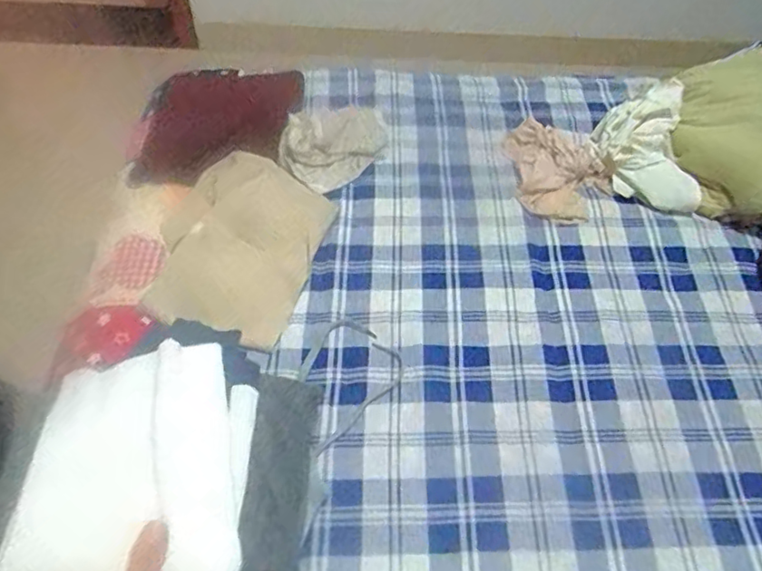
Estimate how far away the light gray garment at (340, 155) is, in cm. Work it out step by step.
Opposite edges: (278, 147), (388, 147)
Actual size ≈ 16.5 cm
Size in pixels = 388 − 278 = 110 px
Focal length ≈ 600 px
Distance = focal length × actual size ÷ size in pixels = 600 × 16.5 ÷ 110 = 90.0 cm
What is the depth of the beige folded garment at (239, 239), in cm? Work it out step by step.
Opposite edges: (274, 161), (203, 324)
Actual size ≈ 23.3 cm
Size in pixels = √((274 − 203)² + (324 − 161)²) = 178 px
Distance = focal length × actual size ÷ size in pixels = 600 × 23.3 ÷ 178 = 78.5 cm
